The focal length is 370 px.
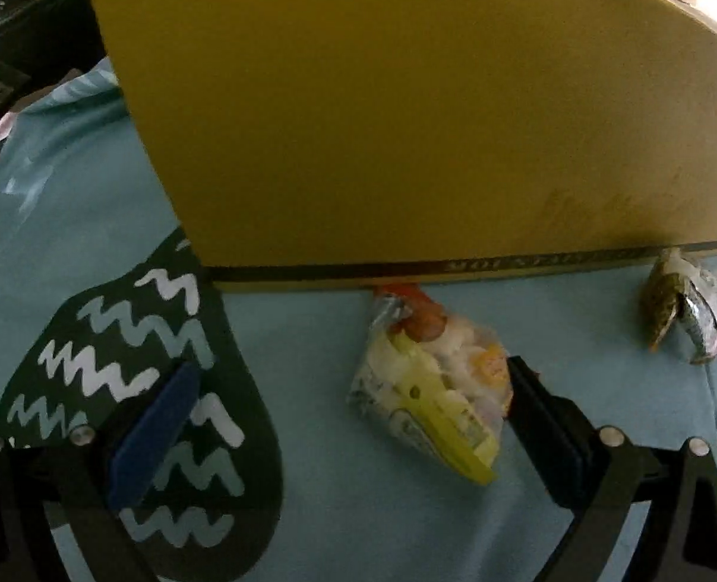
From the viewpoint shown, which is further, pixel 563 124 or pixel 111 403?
pixel 111 403

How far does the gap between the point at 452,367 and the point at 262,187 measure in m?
0.07

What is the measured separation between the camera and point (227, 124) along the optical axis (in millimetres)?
72

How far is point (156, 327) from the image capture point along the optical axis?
12.5 centimetres

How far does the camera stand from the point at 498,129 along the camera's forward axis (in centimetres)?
7.7

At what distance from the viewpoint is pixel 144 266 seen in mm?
139

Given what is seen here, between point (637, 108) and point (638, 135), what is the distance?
0.035ft

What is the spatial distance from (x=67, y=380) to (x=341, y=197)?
0.427 ft

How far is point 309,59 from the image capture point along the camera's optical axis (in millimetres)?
61

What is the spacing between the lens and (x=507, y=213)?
105 millimetres

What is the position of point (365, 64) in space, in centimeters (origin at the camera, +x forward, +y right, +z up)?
(6.3, 0.2, 4.5)

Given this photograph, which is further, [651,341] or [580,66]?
[651,341]

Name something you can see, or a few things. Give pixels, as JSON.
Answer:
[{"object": "light blue cloth", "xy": [18, 294]}, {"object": "clear snack bag", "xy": [431, 395]}]

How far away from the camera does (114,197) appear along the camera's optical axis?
6.29 inches

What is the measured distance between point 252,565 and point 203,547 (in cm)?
1.6

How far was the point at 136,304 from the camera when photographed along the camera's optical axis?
0.424 feet

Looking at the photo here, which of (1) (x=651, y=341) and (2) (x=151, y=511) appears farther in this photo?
(1) (x=651, y=341)

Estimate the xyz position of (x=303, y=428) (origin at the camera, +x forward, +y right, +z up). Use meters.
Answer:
(0.111, -0.017, -0.044)
